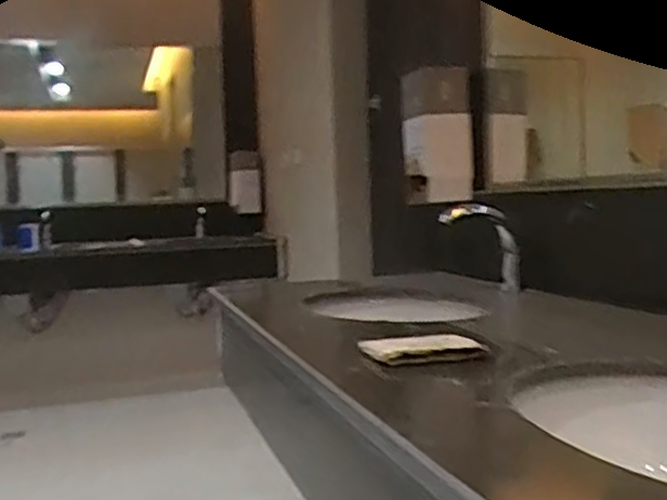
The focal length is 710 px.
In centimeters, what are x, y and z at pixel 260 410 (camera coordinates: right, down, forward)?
(-15.3, 33.6, 148.6)

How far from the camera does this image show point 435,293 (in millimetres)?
1503

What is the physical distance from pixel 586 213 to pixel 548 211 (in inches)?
2.98

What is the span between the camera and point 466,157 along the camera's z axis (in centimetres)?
161.4

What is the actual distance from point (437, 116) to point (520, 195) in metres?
0.265

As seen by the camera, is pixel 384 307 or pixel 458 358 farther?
pixel 384 307

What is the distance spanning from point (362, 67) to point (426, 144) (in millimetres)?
1234

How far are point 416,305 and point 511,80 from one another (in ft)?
1.836

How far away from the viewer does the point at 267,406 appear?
4.907ft

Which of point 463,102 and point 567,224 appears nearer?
point 567,224

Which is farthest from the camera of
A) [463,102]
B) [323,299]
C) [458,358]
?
[463,102]

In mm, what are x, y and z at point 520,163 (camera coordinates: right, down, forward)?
(429, -198, 1632)

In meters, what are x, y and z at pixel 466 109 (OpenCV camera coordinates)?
(0.310, -0.328, 1.662)

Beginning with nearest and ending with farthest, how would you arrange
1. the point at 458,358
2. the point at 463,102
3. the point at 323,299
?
the point at 458,358 → the point at 323,299 → the point at 463,102

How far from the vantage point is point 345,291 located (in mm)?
1454

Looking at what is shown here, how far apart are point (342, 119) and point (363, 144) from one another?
13.3cm

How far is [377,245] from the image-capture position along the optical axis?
2.863 m

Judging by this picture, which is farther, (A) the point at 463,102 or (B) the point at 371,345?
(A) the point at 463,102

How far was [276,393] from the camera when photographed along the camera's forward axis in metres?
1.486

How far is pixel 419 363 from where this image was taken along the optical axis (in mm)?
815

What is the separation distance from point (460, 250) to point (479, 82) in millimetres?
389

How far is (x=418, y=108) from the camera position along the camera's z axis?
1.645 metres

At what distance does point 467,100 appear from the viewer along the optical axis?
5.360ft
